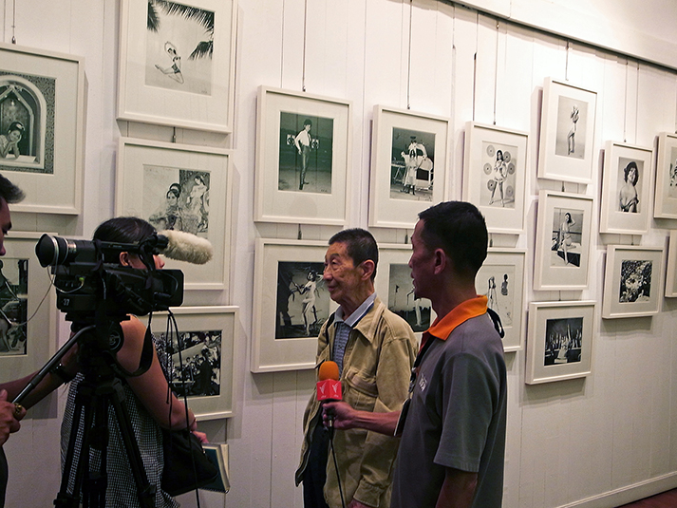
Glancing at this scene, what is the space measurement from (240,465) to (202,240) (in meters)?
1.47

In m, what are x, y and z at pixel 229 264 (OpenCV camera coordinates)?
(-0.55, 0.05, 2.82)

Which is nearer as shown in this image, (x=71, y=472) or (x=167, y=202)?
(x=71, y=472)

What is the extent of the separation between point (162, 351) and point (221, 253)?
0.55m

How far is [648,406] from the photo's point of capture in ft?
15.4

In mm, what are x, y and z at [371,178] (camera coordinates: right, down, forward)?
(193, -441, 3257)

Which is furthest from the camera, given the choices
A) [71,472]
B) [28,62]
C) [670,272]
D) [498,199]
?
[670,272]

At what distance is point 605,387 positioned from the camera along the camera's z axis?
14.5 ft

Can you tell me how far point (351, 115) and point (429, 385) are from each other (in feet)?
5.99

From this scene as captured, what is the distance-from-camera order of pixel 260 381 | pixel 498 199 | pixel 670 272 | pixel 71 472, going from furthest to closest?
pixel 670 272 > pixel 498 199 > pixel 260 381 > pixel 71 472

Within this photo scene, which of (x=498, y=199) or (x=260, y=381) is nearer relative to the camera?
(x=260, y=381)

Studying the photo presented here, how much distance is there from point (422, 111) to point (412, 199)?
559mm

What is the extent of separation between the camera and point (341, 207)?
3.12 meters

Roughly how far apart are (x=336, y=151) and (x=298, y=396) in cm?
137

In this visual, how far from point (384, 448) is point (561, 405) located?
7.98ft

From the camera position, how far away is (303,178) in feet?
9.88

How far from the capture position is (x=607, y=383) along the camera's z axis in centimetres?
443

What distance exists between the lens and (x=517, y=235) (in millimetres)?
3912

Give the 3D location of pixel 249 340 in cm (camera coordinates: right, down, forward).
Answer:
(-47, 45, 293)

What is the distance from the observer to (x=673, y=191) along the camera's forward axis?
470 centimetres

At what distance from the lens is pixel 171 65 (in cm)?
263

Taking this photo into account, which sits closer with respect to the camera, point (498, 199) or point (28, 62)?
point (28, 62)

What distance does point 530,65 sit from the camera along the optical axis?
3.92m
